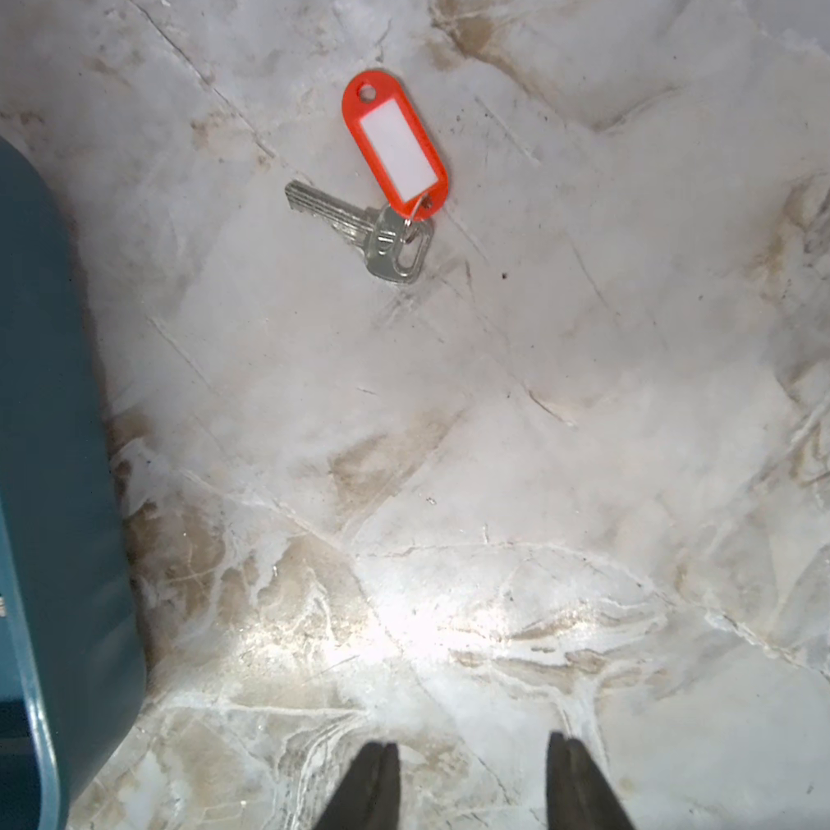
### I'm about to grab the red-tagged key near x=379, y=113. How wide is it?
Edge to edge, the red-tagged key near x=379, y=113 spans 22 mm.

